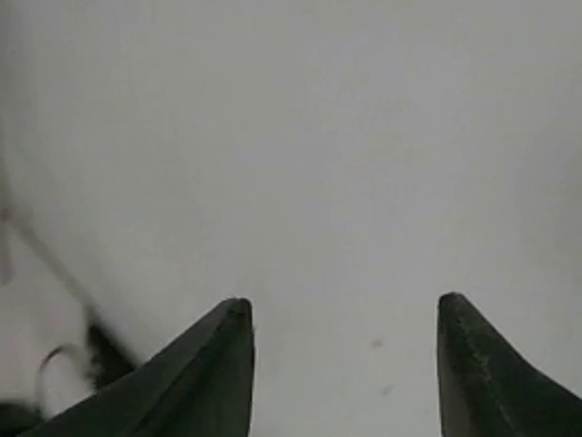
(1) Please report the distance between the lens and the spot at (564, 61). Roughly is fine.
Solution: 0.29 m, roughly.
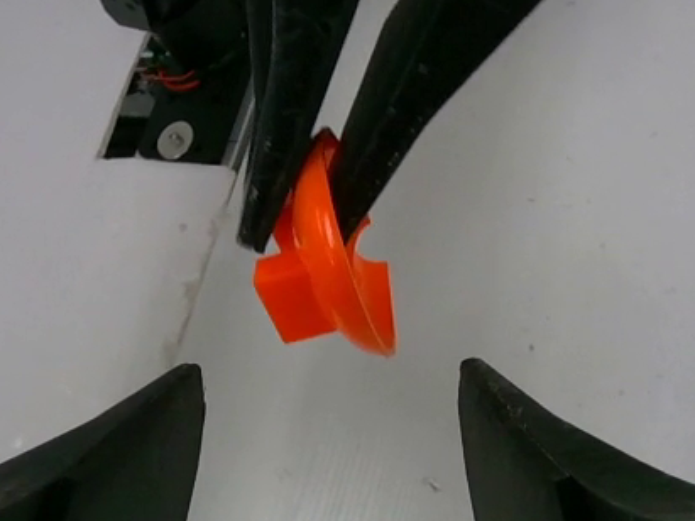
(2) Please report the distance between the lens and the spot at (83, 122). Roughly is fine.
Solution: 0.53 m, roughly.
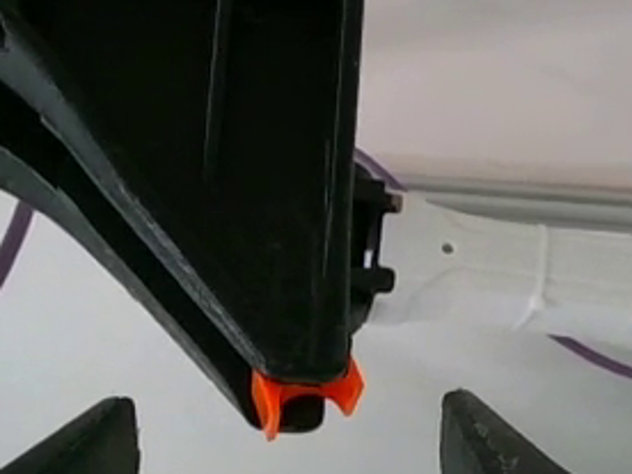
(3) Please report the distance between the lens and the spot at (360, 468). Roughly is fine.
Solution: 1.36 m, roughly.
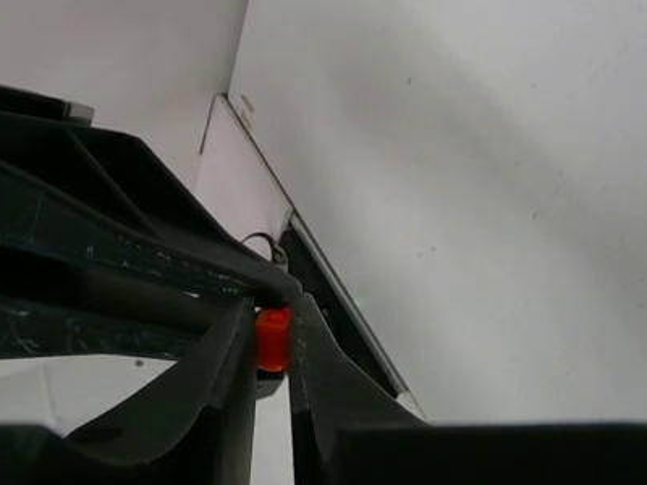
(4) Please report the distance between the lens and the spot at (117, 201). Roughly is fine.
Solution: 0.16 m, roughly.
